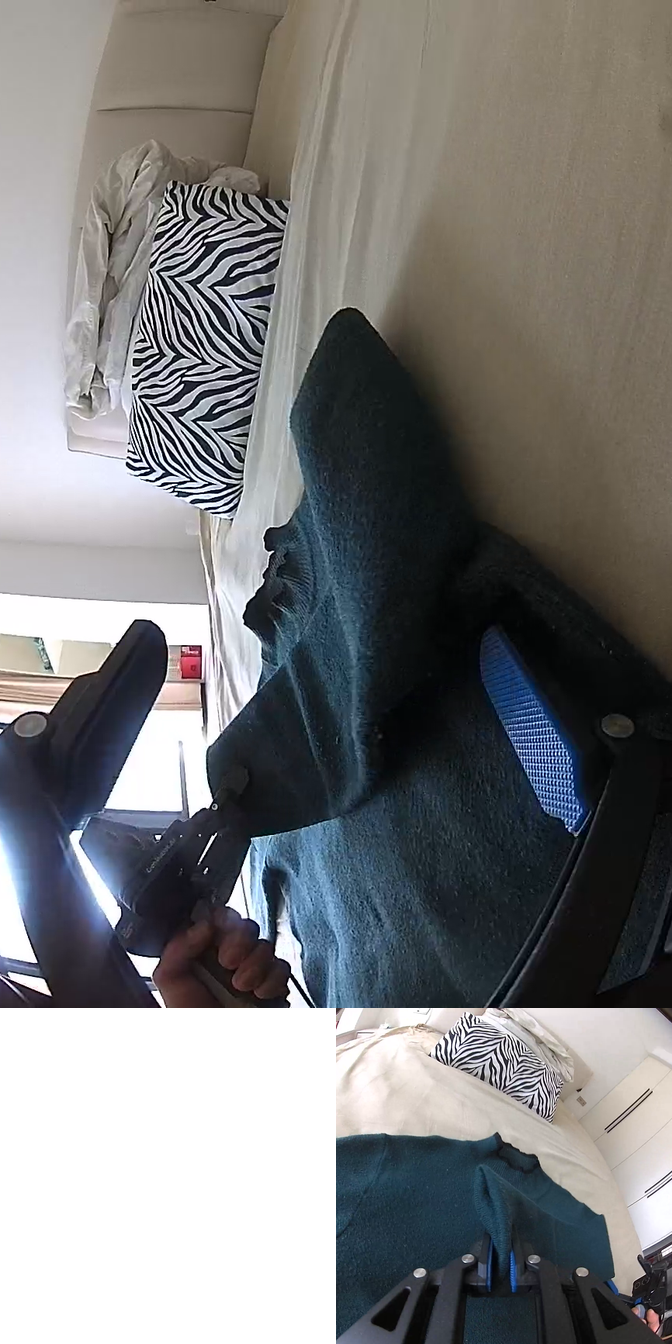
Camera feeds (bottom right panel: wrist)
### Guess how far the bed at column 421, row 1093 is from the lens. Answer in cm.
24.3 cm

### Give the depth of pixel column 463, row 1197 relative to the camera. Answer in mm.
168 mm

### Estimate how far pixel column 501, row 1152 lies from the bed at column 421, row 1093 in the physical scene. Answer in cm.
19.4 cm

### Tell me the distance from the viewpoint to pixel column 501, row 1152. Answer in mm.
250 mm

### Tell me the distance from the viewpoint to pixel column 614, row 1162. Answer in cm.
152.5 cm

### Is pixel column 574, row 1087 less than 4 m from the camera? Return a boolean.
true

